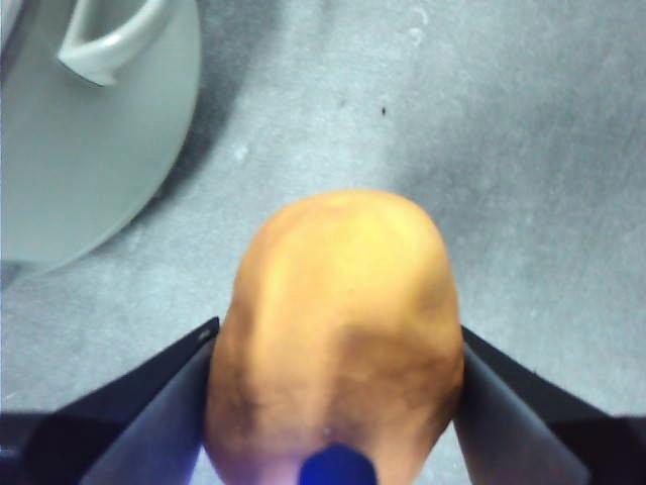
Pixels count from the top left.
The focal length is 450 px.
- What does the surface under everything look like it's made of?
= Something like stone or concrete
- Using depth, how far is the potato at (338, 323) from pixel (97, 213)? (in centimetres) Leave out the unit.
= 17.7
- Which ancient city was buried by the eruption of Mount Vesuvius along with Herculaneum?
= Pompeii, in 79 AD
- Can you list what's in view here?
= I can see a rounded orange-brown object between dark gripper fingers, a bit of something blue at the bottom edge, and part of a grey rounded item with a handle, all over a grey surface.
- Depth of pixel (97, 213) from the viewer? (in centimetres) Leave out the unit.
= 21.8
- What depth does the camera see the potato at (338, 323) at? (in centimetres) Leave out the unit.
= 8.4
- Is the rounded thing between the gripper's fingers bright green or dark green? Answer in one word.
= Orange
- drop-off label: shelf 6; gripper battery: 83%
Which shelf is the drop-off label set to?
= The drop-off label is set to shelf 6.
